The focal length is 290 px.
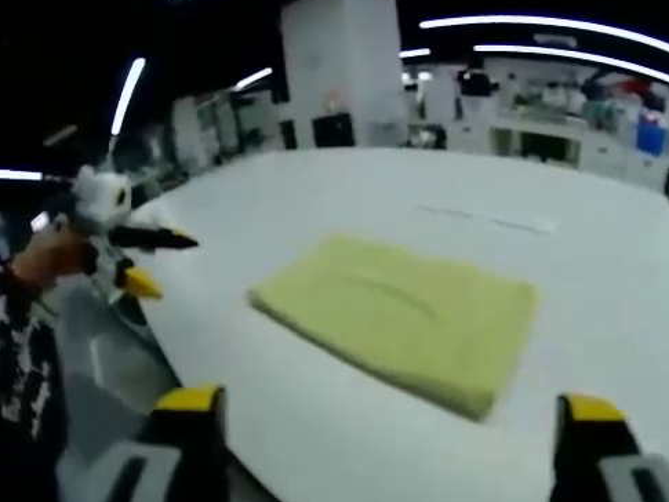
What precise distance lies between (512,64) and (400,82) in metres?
3.752

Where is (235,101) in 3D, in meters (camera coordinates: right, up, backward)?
(-2.228, 3.140, -5.352)

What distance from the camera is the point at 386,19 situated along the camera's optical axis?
2621 mm

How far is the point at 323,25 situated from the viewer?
2400mm

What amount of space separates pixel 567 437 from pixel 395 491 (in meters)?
0.179

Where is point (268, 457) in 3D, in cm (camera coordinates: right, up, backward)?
(-7.0, -18.7, -21.5)

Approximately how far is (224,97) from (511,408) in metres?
6.506

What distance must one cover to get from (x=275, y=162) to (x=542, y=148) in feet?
9.527

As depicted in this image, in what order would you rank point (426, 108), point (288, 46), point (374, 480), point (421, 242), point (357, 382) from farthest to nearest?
point (288, 46), point (426, 108), point (421, 242), point (357, 382), point (374, 480)

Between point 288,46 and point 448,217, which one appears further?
point 288,46

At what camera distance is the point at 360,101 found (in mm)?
2730

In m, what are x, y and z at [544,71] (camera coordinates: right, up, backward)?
(4.170, 3.946, -4.043)

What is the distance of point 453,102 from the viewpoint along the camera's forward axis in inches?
85.46

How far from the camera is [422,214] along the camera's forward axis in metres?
0.604

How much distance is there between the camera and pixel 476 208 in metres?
0.581

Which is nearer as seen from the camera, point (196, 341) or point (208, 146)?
point (196, 341)

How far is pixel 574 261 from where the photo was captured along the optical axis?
0.357 metres

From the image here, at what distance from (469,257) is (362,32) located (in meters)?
3.099

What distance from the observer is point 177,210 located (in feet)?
3.570

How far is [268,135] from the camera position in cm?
591.3

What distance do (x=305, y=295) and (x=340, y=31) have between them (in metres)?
3.004

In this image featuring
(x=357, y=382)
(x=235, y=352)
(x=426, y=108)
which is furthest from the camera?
(x=426, y=108)

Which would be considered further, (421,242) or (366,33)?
(366,33)
